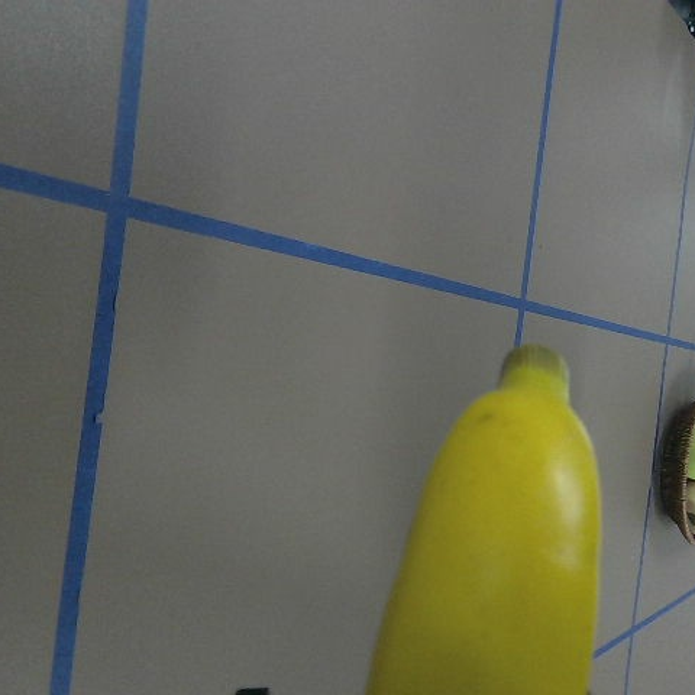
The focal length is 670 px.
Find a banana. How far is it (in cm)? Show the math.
Position in the image: (491, 607)
Edges: (416, 516), (600, 537)
Size in the image = √((600 − 416)² + (537 − 516)²) = 185 px
Real size ≈ 3.3 cm
Depth = focal length × real size ÷ size in the image = 670 × 3.3 ÷ 185 = 12.0 cm
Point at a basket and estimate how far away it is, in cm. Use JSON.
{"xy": [678, 440], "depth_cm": 92.2}
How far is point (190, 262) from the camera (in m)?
0.354
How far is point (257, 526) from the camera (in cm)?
40.5
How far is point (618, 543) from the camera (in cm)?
84.6
